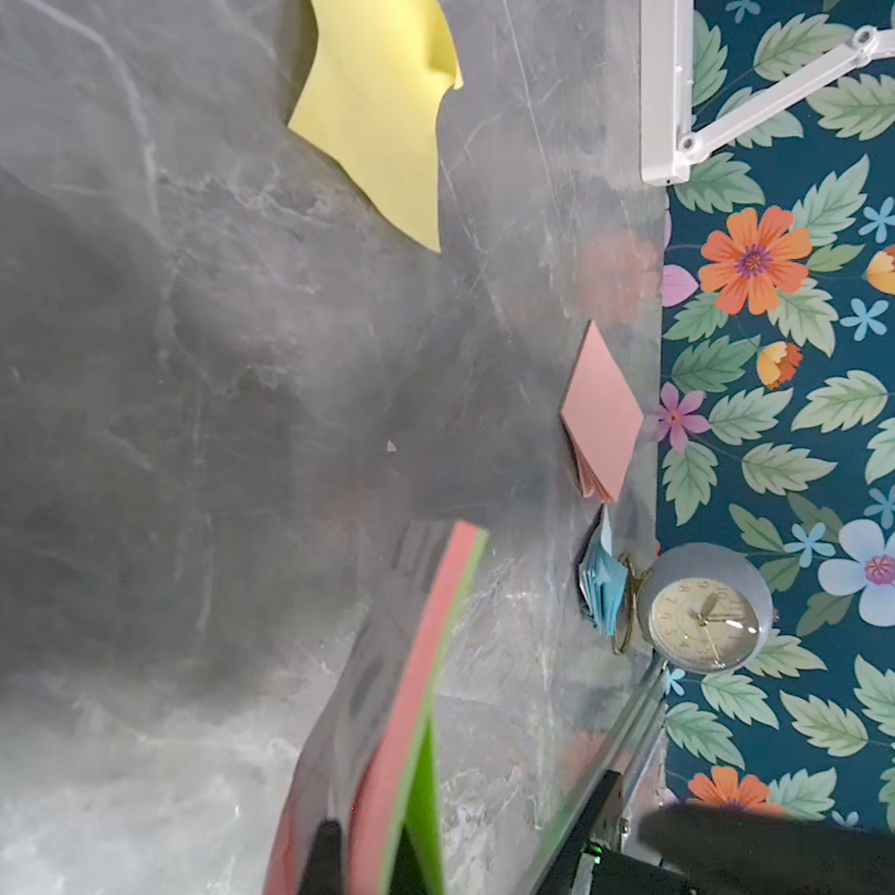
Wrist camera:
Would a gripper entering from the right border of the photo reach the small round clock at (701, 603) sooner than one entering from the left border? yes
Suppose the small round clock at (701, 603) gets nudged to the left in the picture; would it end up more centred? yes
